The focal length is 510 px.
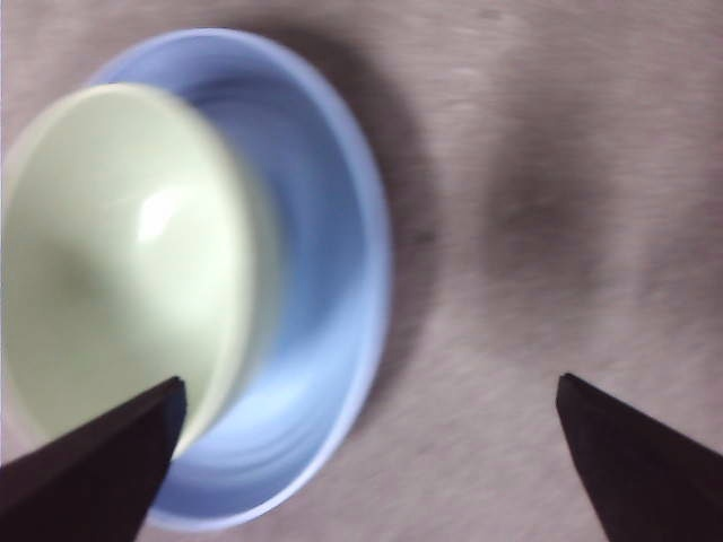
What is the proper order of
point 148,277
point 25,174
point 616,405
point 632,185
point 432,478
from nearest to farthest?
point 616,405, point 632,185, point 432,478, point 25,174, point 148,277

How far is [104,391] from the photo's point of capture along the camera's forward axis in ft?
0.720

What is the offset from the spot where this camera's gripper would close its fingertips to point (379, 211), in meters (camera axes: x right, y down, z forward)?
(0.002, -0.050, 0.053)

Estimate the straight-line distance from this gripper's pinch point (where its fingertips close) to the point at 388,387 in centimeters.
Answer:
7.5

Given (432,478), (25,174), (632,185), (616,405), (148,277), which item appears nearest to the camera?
(616,405)

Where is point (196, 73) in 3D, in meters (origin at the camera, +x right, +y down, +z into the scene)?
(-0.075, -0.084, 0.221)

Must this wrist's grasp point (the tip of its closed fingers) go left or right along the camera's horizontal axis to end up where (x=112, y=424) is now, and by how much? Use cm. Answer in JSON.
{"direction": "left", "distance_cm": 5.0}

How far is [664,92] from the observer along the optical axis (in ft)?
0.512

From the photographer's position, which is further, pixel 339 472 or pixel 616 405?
pixel 339 472

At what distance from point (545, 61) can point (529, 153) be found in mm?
31

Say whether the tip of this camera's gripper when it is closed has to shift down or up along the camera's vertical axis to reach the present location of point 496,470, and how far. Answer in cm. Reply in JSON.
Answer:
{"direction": "down", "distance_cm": 4.0}

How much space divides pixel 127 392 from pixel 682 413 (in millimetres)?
210

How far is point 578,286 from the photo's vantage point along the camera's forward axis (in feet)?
0.545

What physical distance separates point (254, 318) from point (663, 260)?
13.1cm

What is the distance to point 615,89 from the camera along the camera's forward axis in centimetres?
16.2

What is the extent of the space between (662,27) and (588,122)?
3.4 cm

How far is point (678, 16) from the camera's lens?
0.508 ft

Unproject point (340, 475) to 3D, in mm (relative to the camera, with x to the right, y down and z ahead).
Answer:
(-12, 83, 205)

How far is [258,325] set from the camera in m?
0.177

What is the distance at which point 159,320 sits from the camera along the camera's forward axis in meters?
0.238

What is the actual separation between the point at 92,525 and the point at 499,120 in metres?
0.162

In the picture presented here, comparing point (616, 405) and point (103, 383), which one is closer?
point (616, 405)

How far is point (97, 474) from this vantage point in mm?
90

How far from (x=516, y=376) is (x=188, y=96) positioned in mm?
183

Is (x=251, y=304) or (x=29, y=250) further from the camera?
(x=29, y=250)

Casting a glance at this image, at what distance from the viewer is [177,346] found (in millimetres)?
232

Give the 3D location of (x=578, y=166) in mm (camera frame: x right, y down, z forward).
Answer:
(68, -34, 167)
